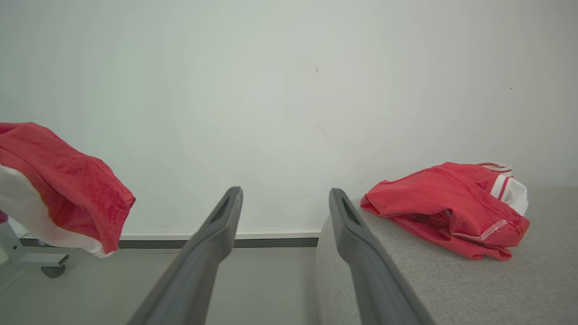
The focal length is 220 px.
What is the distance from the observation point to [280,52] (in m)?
0.563

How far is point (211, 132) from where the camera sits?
65.0cm

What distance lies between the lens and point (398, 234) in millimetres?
340

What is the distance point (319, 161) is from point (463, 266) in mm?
467

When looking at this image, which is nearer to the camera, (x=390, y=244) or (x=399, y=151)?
(x=390, y=244)

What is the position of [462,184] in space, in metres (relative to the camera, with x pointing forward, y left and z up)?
(0.293, -0.238, -0.005)

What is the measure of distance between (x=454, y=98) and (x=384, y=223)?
18.94 inches

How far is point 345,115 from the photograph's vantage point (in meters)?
0.623

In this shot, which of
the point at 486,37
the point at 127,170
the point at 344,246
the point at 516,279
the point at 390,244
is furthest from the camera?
the point at 127,170

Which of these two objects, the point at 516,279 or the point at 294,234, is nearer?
the point at 516,279

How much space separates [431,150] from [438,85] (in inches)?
7.29

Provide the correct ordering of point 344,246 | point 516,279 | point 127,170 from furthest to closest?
point 127,170, point 516,279, point 344,246

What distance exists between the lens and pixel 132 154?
68.2 centimetres

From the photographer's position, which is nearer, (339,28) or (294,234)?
(339,28)

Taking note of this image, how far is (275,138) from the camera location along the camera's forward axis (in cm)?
65.6

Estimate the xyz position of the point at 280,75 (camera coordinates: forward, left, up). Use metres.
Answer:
(0.585, 0.020, 0.282)

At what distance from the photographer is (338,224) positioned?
0.292 feet

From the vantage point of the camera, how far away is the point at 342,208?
0.304ft

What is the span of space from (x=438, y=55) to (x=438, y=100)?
0.115 metres

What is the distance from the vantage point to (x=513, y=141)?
2.103 ft

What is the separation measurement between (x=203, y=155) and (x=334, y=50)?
47.5 cm

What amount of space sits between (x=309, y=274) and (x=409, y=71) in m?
0.658

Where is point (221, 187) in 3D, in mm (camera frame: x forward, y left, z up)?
(725, 219, -22)
